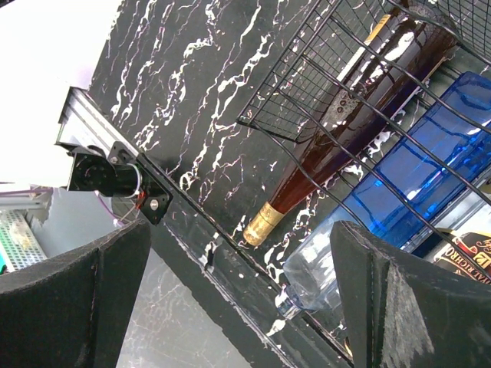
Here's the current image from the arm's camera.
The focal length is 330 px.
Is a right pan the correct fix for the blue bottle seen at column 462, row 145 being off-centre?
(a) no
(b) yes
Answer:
b
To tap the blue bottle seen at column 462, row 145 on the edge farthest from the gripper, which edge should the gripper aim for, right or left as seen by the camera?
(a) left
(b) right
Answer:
b
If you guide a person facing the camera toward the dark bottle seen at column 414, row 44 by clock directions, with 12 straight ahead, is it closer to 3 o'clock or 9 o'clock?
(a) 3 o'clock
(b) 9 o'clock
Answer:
b
